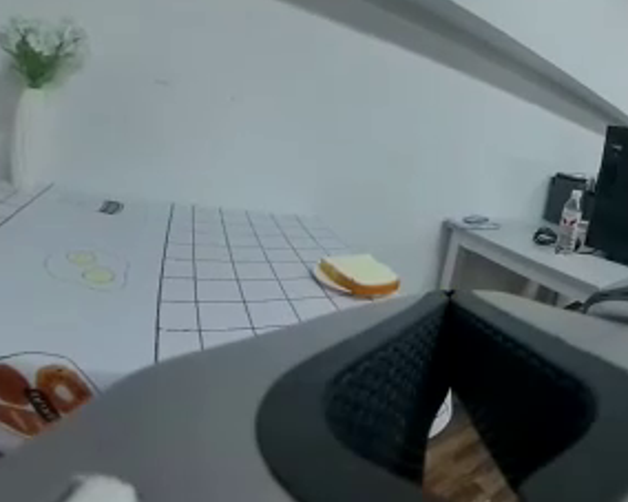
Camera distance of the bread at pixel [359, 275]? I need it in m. 0.634 m
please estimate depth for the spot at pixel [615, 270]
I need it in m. 0.776 m
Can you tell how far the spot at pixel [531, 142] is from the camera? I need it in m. 1.220 m
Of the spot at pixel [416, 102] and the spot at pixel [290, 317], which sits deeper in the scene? The spot at pixel [416, 102]
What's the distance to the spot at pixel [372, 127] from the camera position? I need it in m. 0.964 m
